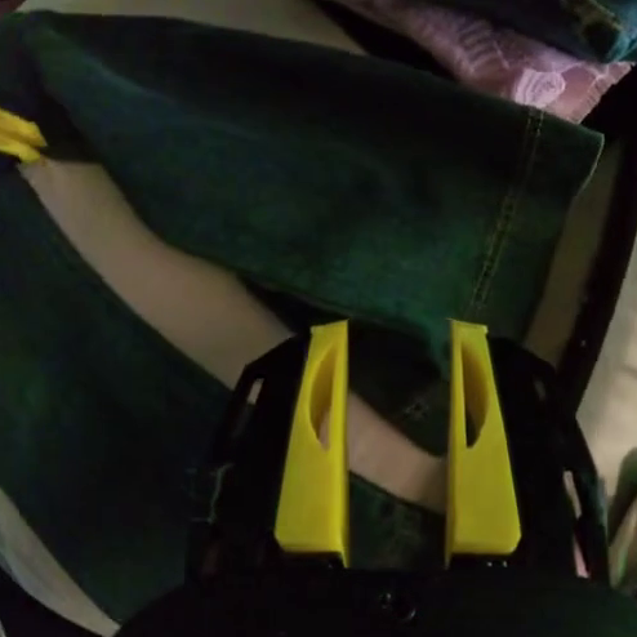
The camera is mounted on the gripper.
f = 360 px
**Tell me: the surface at [528, 191] or the surface at [369, 479], which is nearer the camera?**
The surface at [528, 191].

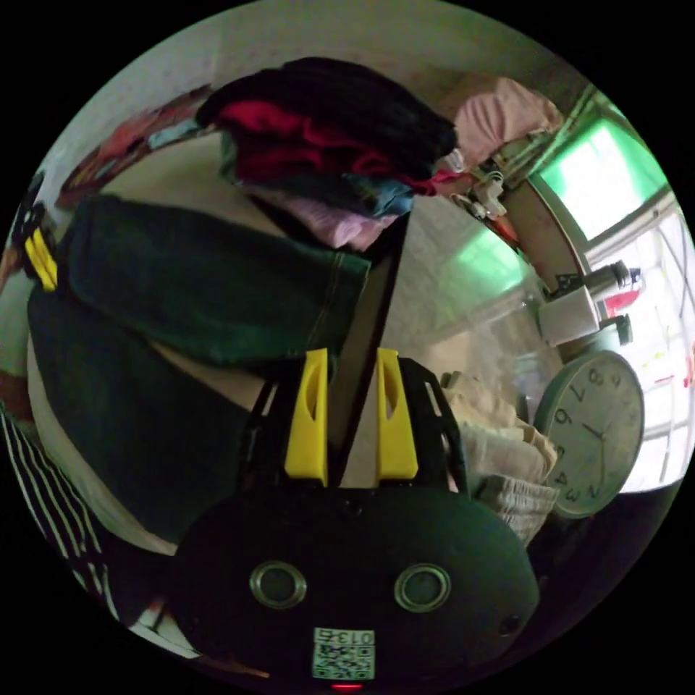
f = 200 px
**Tell me: the surface at [229, 250] or the surface at [446, 294], which is nearer the camera?**
The surface at [229, 250].

